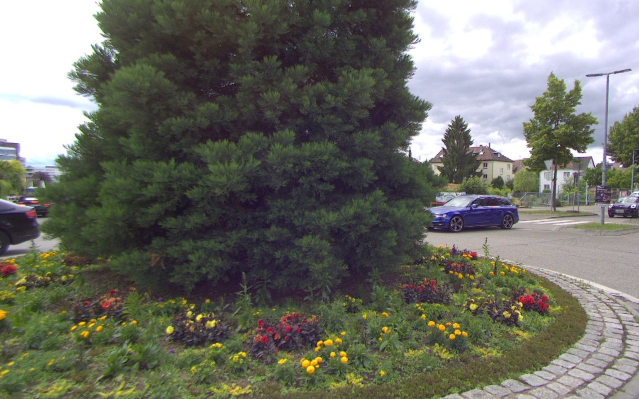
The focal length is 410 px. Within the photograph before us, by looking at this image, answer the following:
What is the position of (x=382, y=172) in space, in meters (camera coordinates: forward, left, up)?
(5.55, -0.87, 0.36)

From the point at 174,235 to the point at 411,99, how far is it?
3.67 meters

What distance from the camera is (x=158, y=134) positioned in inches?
193

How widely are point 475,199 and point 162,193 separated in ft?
45.5

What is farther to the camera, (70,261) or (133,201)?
(70,261)

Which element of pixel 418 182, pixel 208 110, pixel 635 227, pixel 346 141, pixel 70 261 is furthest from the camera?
pixel 635 227

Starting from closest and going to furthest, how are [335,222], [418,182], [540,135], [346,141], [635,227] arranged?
[335,222], [346,141], [418,182], [635,227], [540,135]

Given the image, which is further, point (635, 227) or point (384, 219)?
point (635, 227)

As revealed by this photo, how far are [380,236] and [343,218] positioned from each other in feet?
1.77

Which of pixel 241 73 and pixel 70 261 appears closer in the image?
pixel 241 73

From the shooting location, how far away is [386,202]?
5.47 meters

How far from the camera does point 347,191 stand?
508 cm

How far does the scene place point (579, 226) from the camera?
15.0m

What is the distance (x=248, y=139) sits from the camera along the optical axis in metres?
4.49

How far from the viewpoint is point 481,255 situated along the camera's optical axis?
7669mm

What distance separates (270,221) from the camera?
15.4ft

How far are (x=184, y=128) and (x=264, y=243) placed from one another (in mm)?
1564

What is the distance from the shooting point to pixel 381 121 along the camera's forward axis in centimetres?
550

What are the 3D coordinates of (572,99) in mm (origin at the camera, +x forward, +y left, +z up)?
(26853, -17515, 6657)

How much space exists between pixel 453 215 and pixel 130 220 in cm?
1297

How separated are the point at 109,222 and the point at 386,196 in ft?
11.1

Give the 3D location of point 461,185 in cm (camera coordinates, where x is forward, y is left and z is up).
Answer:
(3058, -1093, 100)

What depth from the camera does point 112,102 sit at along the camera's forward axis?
15.2 feet
